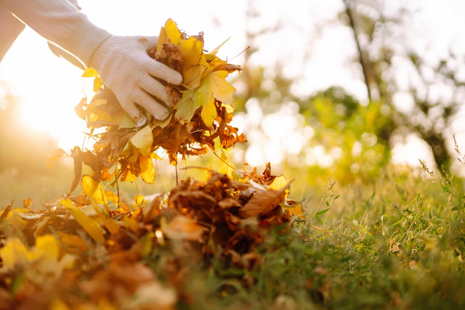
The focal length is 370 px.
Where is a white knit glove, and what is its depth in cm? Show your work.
Pixel: (134, 74)
Edges: (106, 39), (167, 116)
Span in pixels = √((167 - 106)² + (116 - 39)²) = 98 px
Actual span ≈ 17.6 cm
Depth = focal length × actual span / span in pixels = 370 × 17.6 / 98 = 66.4 cm
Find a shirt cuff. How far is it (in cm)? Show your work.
Pixel: (85, 40)
Edges: (69, 51), (100, 28)
Span in pixels = √((100 - 69)² + (51 - 28)²) = 39 px
Actual span ≈ 7.5 cm
Depth = focal length × actual span / span in pixels = 370 × 7.5 / 39 = 71.2 cm
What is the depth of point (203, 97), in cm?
60.8
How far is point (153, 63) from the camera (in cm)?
64.6
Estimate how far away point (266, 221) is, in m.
0.518
